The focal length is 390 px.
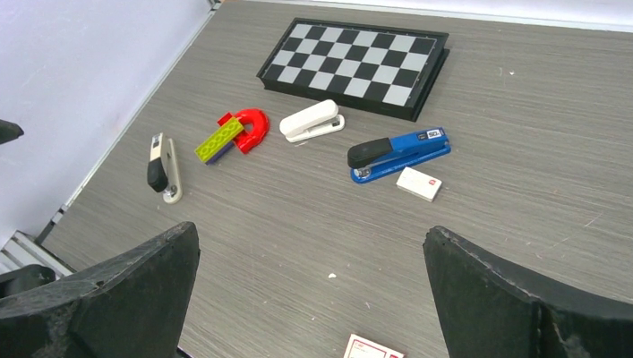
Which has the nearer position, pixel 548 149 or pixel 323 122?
pixel 548 149

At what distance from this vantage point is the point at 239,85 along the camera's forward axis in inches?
31.46

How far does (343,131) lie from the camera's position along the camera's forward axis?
2.148ft

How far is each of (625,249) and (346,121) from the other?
1.371 feet

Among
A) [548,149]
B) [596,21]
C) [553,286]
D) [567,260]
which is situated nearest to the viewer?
[553,286]

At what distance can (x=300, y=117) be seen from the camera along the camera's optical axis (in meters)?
0.641

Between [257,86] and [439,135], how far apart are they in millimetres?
391

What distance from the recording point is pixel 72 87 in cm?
81.7

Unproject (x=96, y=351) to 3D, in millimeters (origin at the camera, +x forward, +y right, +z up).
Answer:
(79, -46, -36)

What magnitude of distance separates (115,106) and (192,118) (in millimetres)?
247

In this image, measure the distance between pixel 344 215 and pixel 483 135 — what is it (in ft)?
0.774

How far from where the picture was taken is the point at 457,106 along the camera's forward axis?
60.4 centimetres

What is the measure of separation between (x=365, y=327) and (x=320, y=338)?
0.207ft

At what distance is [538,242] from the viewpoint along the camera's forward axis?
472 millimetres

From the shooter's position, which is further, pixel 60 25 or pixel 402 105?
pixel 60 25

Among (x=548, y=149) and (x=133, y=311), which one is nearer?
(x=133, y=311)

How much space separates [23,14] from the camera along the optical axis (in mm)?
710

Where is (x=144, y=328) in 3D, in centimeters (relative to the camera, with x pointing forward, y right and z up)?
(10.2, -4.6, -4.0)

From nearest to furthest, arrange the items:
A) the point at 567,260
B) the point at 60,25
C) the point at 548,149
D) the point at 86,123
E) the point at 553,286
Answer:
the point at 553,286 < the point at 567,260 < the point at 548,149 < the point at 60,25 < the point at 86,123

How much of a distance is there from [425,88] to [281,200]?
0.291m

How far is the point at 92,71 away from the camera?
2.760 feet

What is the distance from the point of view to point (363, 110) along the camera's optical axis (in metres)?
0.658

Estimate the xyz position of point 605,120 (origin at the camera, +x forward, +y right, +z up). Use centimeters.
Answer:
(51.6, 39.0, 7.9)
